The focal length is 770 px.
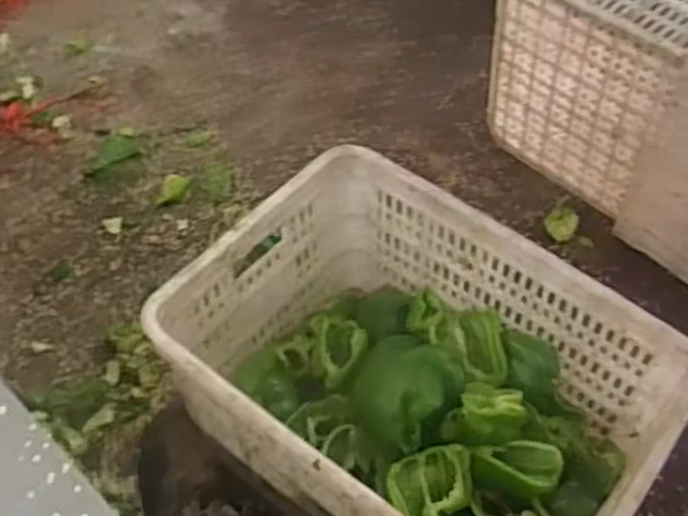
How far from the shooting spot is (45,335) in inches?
44.23

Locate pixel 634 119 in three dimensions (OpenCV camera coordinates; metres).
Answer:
(0.435, -0.207, 1.120)

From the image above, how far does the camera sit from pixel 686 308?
1.17 metres

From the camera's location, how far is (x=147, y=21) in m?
1.56

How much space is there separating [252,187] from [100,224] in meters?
0.24

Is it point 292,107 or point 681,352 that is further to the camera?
point 292,107

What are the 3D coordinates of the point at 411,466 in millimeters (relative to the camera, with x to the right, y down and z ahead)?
(77, 235, 856)

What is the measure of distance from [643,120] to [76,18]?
1084 mm

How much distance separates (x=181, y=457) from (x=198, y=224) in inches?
17.03

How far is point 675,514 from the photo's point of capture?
37.66 inches

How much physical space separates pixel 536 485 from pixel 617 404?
19.3 centimetres

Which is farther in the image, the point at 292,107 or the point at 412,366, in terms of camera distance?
the point at 292,107

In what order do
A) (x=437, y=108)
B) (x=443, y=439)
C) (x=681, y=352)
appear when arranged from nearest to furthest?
(x=681, y=352) < (x=443, y=439) < (x=437, y=108)

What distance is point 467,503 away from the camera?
834 millimetres

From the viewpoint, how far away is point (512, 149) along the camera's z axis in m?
1.35

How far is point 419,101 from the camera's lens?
1428mm

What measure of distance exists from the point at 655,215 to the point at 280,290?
0.59m

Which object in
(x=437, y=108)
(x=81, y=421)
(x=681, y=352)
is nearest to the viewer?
(x=681, y=352)

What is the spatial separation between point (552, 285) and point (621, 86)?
405 millimetres

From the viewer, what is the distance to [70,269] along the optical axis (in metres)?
1.20

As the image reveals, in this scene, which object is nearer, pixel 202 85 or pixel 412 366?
pixel 412 366

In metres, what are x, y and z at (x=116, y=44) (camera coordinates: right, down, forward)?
(-0.419, -0.397, 1.521)

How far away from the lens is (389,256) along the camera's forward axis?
1059 millimetres
